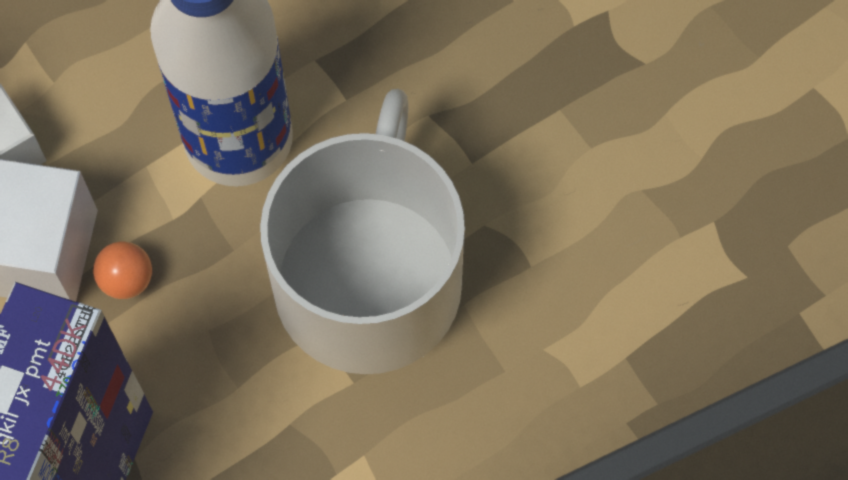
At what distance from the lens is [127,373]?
2.698 feet

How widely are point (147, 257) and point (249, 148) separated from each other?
0.071 meters

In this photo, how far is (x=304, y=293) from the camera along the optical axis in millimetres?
909

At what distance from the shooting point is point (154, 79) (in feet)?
3.129

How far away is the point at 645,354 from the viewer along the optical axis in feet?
2.960

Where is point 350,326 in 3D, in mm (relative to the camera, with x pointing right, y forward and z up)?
(-32, 832, -38)

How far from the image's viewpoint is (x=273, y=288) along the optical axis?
2.844ft

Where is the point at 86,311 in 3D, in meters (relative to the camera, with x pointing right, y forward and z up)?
(-0.133, 0.750, -0.028)

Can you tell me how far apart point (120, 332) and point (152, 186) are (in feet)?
0.249

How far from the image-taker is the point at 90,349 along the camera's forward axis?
754mm

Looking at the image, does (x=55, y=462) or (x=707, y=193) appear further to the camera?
(x=707, y=193)

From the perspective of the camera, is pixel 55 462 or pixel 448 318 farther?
pixel 448 318

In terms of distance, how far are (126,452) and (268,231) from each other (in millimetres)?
121

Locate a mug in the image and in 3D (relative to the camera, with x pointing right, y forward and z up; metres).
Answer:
(365, 248), at (-0.028, 0.917, -0.004)

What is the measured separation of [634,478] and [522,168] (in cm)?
53.5

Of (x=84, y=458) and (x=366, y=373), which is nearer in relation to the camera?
(x=84, y=458)

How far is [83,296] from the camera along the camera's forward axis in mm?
913

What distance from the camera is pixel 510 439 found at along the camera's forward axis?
0.888 m
